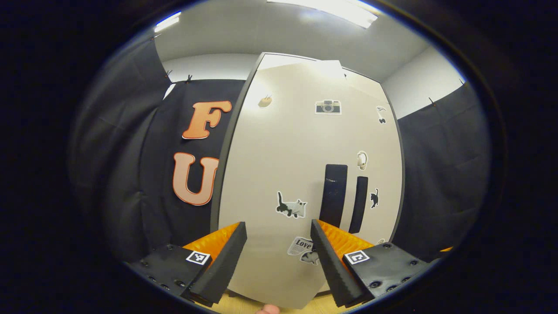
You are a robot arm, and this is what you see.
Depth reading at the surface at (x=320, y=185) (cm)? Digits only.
28.5
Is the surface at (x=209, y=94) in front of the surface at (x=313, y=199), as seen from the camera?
nope
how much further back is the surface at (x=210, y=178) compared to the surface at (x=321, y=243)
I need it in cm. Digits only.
63.7
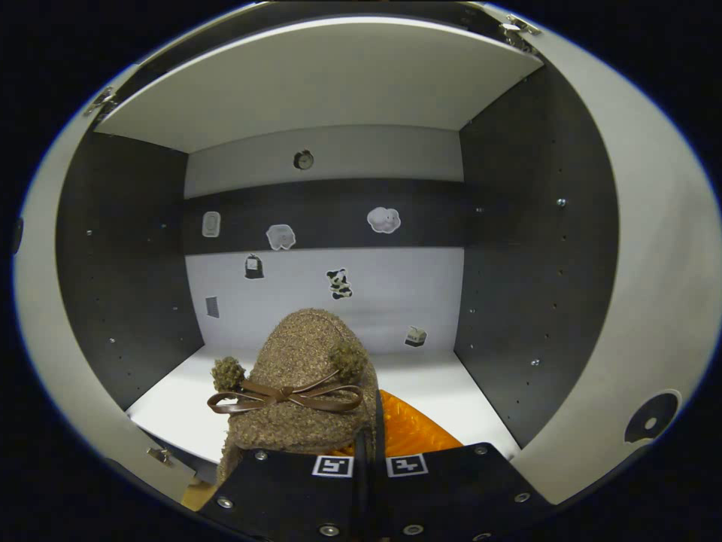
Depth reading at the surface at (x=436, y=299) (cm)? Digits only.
40.3
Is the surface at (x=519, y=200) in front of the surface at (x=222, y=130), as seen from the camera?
yep
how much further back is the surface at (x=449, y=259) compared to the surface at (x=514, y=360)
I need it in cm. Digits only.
17.1
